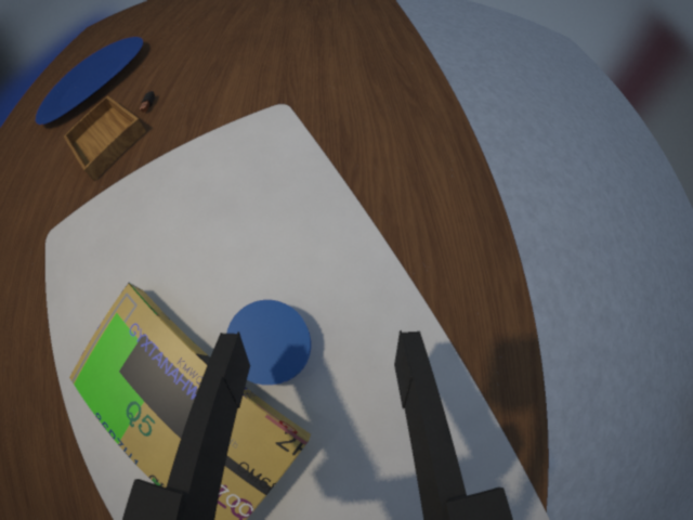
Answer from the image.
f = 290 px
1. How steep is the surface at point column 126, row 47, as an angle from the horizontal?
approx. 16 degrees
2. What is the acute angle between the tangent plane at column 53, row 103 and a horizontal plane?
approx. 17 degrees
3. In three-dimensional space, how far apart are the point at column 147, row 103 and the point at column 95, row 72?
approx. 27.1 cm
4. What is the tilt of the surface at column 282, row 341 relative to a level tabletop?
approx. 0 degrees
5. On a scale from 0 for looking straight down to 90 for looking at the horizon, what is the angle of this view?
approx. 22 degrees
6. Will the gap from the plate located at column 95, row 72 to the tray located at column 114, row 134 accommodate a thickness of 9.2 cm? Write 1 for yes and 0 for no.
0
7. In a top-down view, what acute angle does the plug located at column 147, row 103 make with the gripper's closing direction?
approx. 83 degrees
